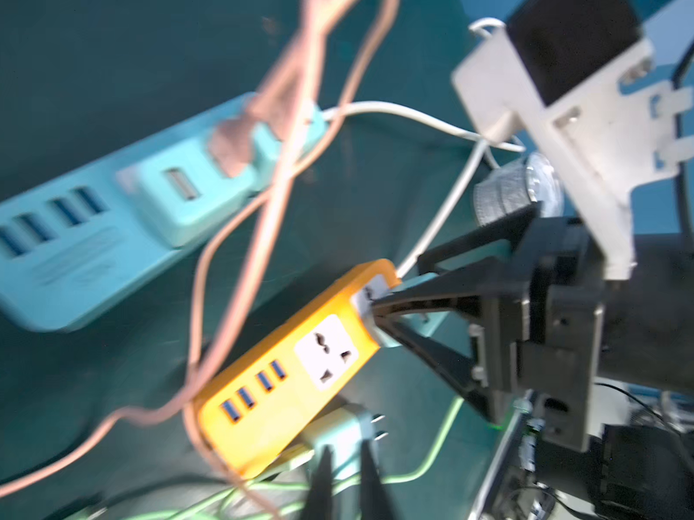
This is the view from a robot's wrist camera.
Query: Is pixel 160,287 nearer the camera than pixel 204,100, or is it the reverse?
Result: Pixel 160,287
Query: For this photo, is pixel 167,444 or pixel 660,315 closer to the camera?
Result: Pixel 660,315
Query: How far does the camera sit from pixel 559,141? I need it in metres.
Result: Around 0.097 meters
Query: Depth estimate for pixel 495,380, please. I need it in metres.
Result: Around 0.113 meters
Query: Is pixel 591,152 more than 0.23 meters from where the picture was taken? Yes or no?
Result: No
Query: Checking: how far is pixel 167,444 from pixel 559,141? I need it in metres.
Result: Around 0.218 meters
